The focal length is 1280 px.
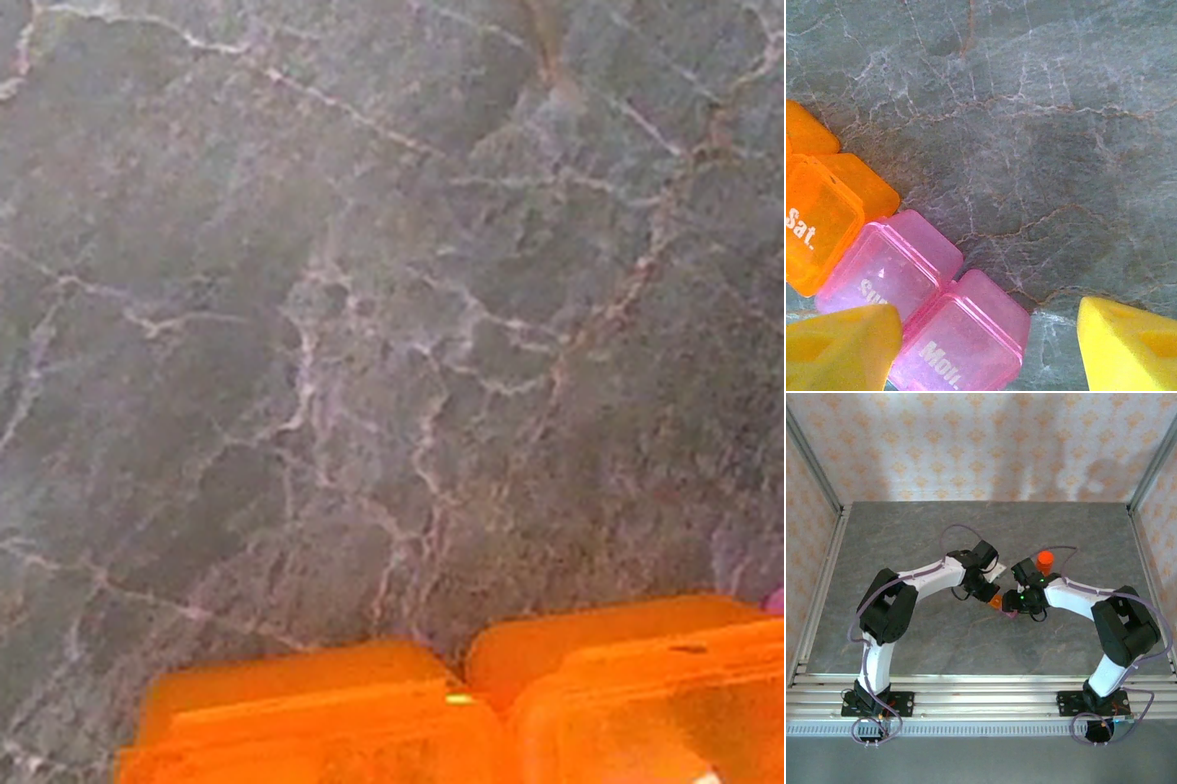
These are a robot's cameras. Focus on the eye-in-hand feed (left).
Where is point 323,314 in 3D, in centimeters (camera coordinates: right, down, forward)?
(-0.6, -0.6, 11.2)

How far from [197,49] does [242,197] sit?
0.48 inches

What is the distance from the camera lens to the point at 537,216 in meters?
0.115

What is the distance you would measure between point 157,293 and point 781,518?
61 mm

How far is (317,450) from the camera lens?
0.367 feet

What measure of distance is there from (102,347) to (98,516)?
0.014 metres

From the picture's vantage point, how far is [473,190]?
114 mm

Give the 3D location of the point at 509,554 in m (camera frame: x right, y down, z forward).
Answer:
(0.011, 0.015, 0.115)

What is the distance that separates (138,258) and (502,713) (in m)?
0.048

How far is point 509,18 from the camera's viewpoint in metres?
0.114

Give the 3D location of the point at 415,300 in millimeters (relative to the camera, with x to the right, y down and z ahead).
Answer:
(2, -8, 113)

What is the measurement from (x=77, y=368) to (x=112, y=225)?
1.2cm

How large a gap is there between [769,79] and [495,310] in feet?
0.107

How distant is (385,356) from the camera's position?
0.113 m

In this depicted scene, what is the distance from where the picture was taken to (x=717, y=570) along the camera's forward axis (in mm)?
119

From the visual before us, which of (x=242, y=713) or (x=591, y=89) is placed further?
(x=591, y=89)

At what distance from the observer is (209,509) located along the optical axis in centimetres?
11.0

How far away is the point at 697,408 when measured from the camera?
0.389 ft

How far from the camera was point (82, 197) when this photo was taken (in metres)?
0.108
